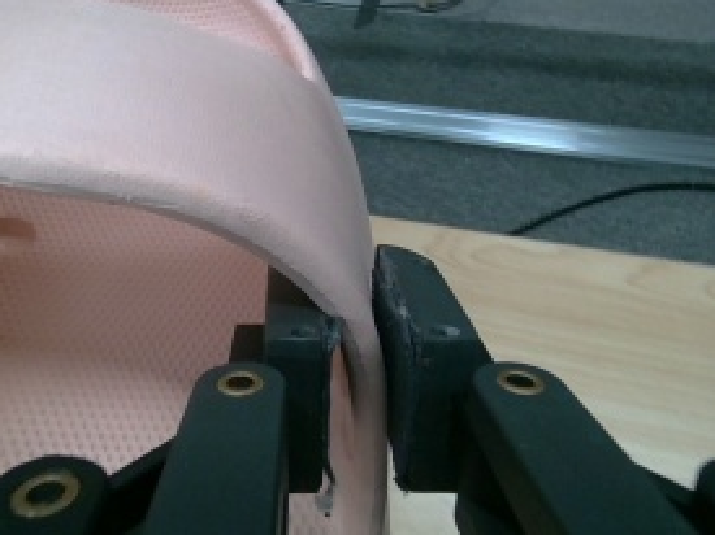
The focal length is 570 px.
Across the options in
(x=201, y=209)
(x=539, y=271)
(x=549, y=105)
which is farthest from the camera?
(x=549, y=105)

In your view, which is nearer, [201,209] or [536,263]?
[201,209]

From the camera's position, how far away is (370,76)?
4.471 feet

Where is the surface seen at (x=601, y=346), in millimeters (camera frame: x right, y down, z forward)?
(141, 46, 345)

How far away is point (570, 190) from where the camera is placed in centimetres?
117.7

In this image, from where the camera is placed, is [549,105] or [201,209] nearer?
[201,209]

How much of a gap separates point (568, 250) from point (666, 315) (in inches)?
2.62

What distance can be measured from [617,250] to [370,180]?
1.621ft

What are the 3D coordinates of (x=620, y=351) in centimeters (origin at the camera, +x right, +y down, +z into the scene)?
(15.0, 4.9, 34.2)

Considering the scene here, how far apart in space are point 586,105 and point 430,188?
40.7cm

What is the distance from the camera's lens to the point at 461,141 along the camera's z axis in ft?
4.103

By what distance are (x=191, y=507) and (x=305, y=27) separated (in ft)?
5.139

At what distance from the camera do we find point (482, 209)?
116.4 centimetres

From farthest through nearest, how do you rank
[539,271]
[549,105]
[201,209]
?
[549,105], [539,271], [201,209]

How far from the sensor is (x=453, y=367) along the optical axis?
0.078 meters

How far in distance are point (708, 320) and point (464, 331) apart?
32.9cm

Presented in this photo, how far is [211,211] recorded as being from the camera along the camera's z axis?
74 millimetres

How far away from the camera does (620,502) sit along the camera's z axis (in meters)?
0.055

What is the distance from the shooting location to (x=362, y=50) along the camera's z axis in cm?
141.1

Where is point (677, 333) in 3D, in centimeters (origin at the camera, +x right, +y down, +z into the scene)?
(18.4, 3.8, 34.6)

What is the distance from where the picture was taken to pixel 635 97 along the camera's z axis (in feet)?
4.231

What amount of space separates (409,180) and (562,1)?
66.8 cm

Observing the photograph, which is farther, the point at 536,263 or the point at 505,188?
the point at 505,188
